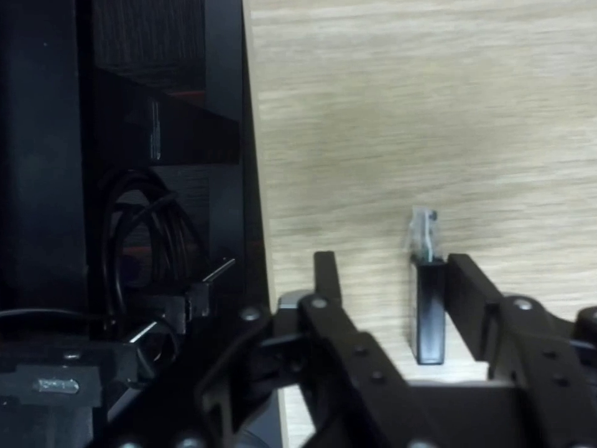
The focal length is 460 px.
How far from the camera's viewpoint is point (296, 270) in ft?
0.579

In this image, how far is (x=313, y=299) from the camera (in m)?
0.127

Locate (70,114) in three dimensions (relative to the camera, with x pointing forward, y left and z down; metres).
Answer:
(0.196, 0.096, -0.046)

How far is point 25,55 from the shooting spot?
19.4cm

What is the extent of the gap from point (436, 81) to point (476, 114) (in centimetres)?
1.9

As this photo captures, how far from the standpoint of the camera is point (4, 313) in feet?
0.656

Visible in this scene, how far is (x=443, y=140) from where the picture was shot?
16.7 cm

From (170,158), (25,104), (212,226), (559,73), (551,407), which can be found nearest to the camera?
(551,407)

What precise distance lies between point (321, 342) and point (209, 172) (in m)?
0.720

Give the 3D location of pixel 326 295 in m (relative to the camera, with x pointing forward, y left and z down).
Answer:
(0.130, -0.008, 0.021)

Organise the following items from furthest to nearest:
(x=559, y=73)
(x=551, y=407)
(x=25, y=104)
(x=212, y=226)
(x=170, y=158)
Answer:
(x=212, y=226) → (x=170, y=158) → (x=25, y=104) → (x=559, y=73) → (x=551, y=407)

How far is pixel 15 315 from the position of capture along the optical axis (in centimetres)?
20.4

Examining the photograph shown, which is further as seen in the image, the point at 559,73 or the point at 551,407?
the point at 559,73

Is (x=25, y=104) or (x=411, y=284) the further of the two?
(x=25, y=104)

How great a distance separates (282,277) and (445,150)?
0.078 meters

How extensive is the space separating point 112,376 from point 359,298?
101mm

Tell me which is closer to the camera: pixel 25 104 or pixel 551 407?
pixel 551 407

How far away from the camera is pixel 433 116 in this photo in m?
0.166

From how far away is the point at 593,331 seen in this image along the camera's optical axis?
0.373 ft

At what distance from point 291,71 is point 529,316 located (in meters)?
0.112

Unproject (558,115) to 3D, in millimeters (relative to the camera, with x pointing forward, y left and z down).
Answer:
(163, -94, -39)

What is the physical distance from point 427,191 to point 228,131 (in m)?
0.619

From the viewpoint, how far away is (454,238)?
172 millimetres
